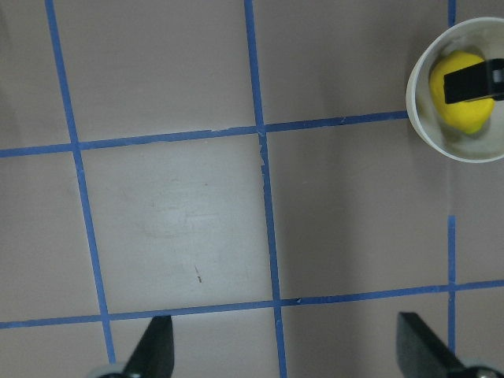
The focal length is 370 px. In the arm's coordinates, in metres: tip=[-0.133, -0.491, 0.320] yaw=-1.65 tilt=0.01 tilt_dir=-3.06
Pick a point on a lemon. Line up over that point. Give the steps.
Lemon: pixel (466, 116)
Going straight down, the gripper lands at: (264, 203)
Error right in the picture: about 0.230 m
Error up in the picture: about 0.106 m
Picture right, in the arm's axes = (cos(yaw), sin(yaw)) = (cos(-1.65), sin(-1.65)) = (-0.079, -0.997)
Picture up, in the arm's axes = (-sin(yaw), cos(yaw)) = (0.997, -0.079)
Move = error right * picture right + error up * picture up = 0.230 * (-0.079, -0.997) + 0.106 * (0.997, -0.079) = (0.088, -0.238) m
New position = tip + move = (-0.133, -0.491) + (0.088, -0.238) = (-0.045, -0.729) m
Length of the move = sqrt(0.088^2 + (-0.238)^2) = 0.254 m
Lined up already (within 0.02 m)? 0.254 >= 0.02, so no
